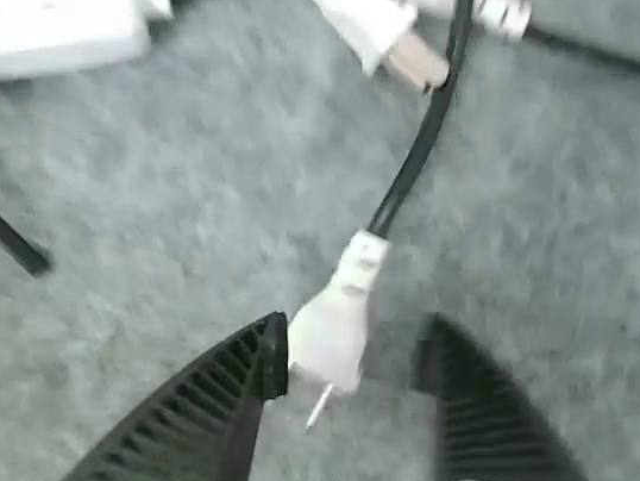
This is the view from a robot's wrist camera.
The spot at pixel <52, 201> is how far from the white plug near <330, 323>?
Best guess: 3.4 inches.
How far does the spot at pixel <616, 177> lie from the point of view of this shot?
Looks like 6.2 inches.
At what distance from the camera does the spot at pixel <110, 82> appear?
Close to 6.0 inches.
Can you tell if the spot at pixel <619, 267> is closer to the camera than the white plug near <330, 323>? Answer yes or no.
no
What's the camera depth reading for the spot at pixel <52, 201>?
It's 6.0 inches away.
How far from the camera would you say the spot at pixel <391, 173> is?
Roughly 6.1 inches.
